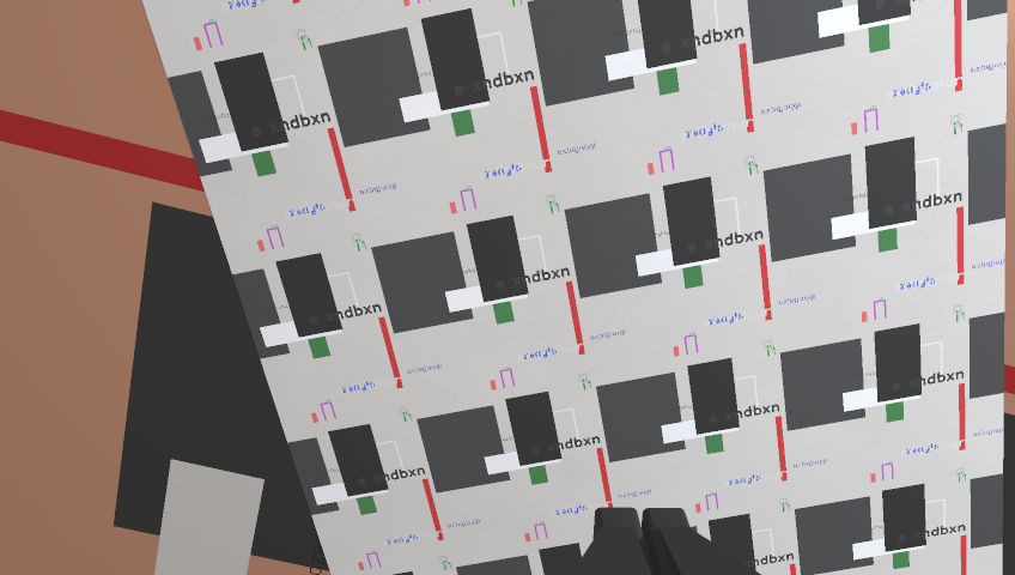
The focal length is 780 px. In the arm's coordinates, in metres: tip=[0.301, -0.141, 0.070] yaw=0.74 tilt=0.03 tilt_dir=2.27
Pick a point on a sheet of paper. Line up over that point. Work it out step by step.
Sheet of paper: pixel (618, 270)
Going straight down, the gripper lands at: (566, 262)
Offset right in the picture ≈ 0.015 m
Offset up in the picture ≈ -0.001 m
Picture right, in the arm's axes = (cos(yaw), sin(yaw)) = (cos(0.74), sin(0.74)) = (0.738, 0.674)
Picture up, in the arm's axes = (-sin(yaw), cos(yaw)) = (-0.674, 0.738)
Move = offset right · picture right + offset up · picture up = 0.015 · (0.738, 0.674) + (-0.001) · (-0.674, 0.738) = (0.012, 0.009) m
Target = tip + move = (0.301, -0.141) + (0.012, 0.009) = (0.313, -0.132) m
Distance to move = √(0.012² + 0.009²) = 0.015 m
Already lined up (within 0.02 m)? 0.015 < 0.02, so yes
